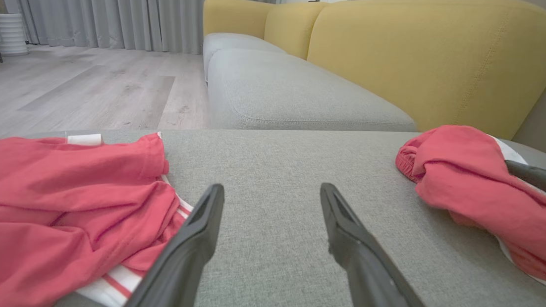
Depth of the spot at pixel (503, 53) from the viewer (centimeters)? 59.0
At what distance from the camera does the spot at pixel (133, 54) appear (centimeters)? 284.5
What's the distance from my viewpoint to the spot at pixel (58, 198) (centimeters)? 15.7
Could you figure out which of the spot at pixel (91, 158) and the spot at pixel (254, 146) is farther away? spot at pixel (254, 146)
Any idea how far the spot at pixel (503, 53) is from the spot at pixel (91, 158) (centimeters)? 85.3
